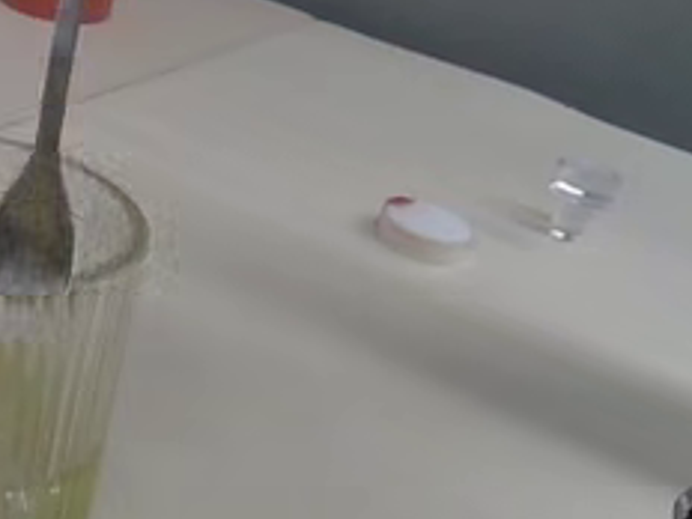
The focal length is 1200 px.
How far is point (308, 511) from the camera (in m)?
0.326
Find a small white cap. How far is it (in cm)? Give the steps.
Pixel: (428, 231)
Edge pixels: (379, 215), (469, 246)
Apparent size = sqrt((469 - 379)^2 + (246 - 215)^2) = 95 px
True size: about 3.8 cm
Depth = focal length * true size / apparent size = 1200 * 3.8 / 95 = 48.0 cm
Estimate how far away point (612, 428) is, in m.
0.397
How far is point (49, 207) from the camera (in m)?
0.251
